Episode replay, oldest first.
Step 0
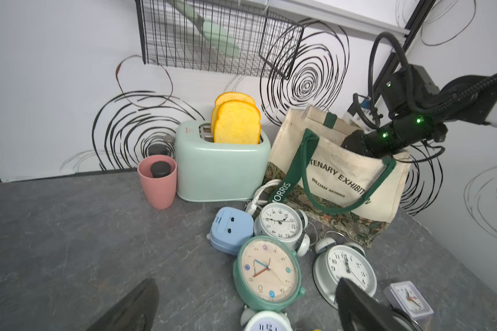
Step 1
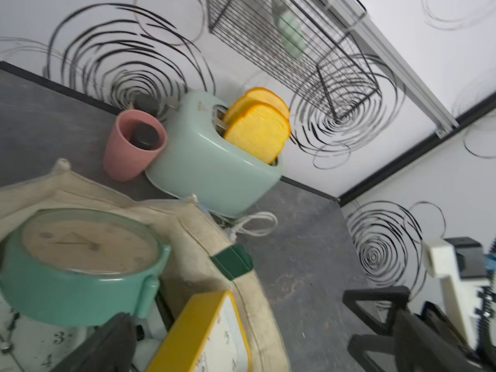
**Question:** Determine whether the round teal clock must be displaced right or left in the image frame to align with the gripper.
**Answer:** right

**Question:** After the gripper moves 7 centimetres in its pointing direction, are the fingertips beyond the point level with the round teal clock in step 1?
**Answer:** no

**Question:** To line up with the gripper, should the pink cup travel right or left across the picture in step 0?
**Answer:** right

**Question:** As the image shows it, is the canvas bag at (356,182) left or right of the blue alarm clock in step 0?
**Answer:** right

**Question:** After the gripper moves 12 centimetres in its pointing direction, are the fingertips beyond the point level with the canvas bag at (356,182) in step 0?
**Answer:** no

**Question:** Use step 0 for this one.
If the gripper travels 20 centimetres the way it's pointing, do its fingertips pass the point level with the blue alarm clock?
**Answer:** no

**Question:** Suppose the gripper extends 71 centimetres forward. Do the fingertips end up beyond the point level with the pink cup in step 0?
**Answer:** yes

